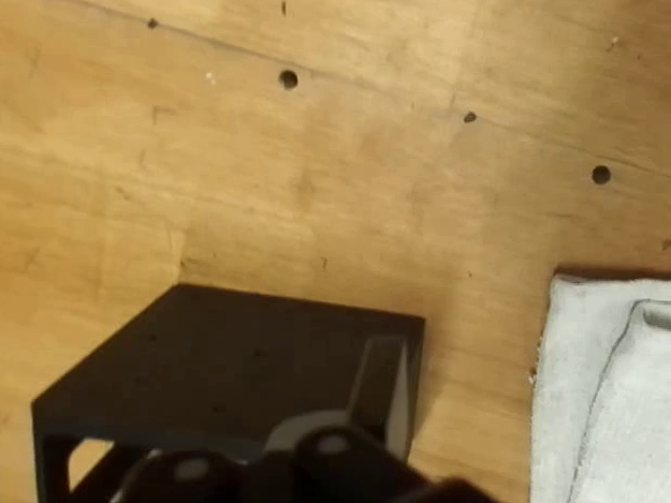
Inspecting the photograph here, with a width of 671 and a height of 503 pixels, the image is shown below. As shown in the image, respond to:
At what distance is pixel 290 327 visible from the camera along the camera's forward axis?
0.397 m

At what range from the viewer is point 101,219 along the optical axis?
44.1cm

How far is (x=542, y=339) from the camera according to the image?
0.402 meters

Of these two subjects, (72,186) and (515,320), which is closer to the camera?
(515,320)

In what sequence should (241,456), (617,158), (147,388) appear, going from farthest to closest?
(617,158) > (147,388) > (241,456)

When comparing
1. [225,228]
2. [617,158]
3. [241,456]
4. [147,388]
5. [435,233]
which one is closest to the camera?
[241,456]

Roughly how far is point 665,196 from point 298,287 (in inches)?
7.69

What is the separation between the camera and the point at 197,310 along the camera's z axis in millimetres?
410

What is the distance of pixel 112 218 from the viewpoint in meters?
0.439

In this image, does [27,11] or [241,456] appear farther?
[27,11]

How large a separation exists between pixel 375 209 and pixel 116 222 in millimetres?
138

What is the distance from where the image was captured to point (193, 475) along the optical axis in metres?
0.109

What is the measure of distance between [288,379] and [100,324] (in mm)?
156

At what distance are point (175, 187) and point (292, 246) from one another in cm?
6.6

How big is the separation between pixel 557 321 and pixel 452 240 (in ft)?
0.224

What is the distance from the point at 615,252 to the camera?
14.97 inches

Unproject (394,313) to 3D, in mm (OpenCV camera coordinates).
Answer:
(32, 33, 419)

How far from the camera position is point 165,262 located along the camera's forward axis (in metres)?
0.440

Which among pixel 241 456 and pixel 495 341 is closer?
pixel 241 456

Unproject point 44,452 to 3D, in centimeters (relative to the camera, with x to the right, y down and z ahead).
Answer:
(-11.0, 7.7, 32.5)

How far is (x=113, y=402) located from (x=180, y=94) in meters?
0.159

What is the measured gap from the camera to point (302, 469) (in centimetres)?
11.2

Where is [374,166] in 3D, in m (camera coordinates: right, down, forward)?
(0.020, -0.042, 0.397)
